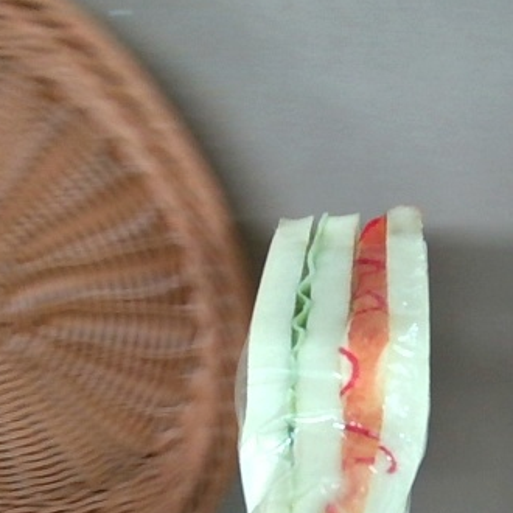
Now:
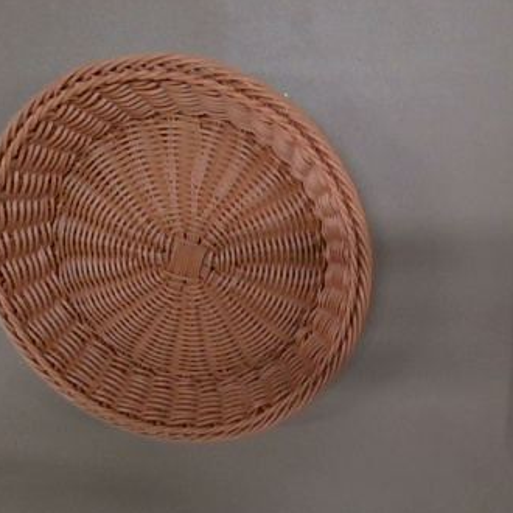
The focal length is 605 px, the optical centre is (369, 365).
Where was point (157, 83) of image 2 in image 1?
out of view
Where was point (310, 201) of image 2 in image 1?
[159, 215]
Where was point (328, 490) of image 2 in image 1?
out of view
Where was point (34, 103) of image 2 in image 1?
out of view
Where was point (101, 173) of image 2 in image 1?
out of view
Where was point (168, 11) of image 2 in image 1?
out of view
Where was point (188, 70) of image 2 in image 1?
out of view
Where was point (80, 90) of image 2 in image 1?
out of view
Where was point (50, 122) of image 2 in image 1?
out of view
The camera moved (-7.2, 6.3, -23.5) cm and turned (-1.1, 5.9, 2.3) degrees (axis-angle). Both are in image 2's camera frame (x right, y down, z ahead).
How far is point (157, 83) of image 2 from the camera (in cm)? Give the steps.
In image 1: out of view, so can't triangulate
Depth by eye ≈ 41.2 cm
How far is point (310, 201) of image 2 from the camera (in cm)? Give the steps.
In image 1: (159, 215)
Lens distortion: small
With the camera's turn undone = (159, 215) rotated by (1.1, -5.9, -2.3) degrees = (79, 206)
Disparity in x = 79 − 310 = -231 px
Pixels from centre = 79 − 369 = -290 px
Depth = (focal length × move right − pixels from centre × move ahead) ÷ disparity = (605 × (-7.2) − (-290) × (-23.5)) ÷ (-231) = (-4356 − 6815) ÷ (-231) = -11171 ÷ (-231) = 48.4 cm
